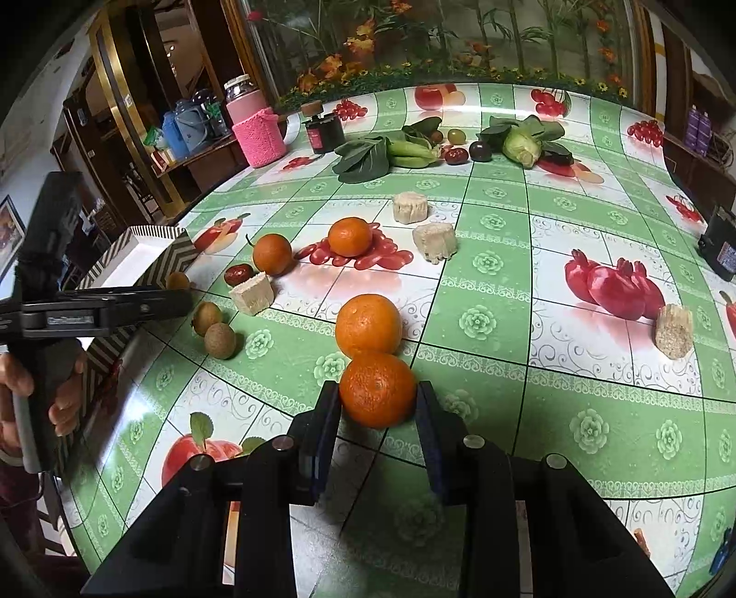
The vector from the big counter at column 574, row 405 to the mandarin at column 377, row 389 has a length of 9.7 cm.
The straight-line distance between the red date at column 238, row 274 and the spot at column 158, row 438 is 13.9 cm.
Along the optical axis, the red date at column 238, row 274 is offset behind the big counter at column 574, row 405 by 9.7 cm.
